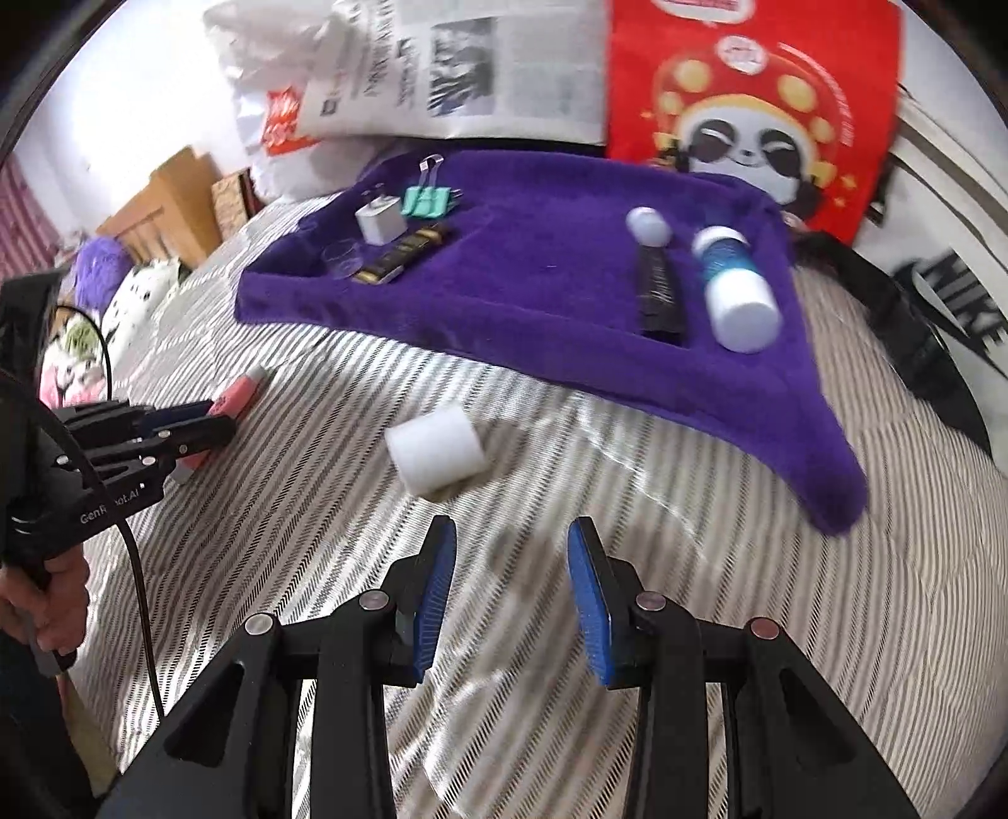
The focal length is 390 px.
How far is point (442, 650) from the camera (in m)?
0.120
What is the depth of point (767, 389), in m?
0.123
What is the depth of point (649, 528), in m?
0.138
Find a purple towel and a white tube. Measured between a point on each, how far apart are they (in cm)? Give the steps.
Purple towel: at (530, 288), depth ≈ 20.9 cm
White tube: at (435, 450), depth ≈ 13.7 cm
Gap across the image ≈ 9.4 cm
Depth gap = 20.9 - 13.7 = 7.2 cm
Straight-line distance = √(gap across the image² + depth gap²) = √(9.4² + 7.2²) = 11.8 cm
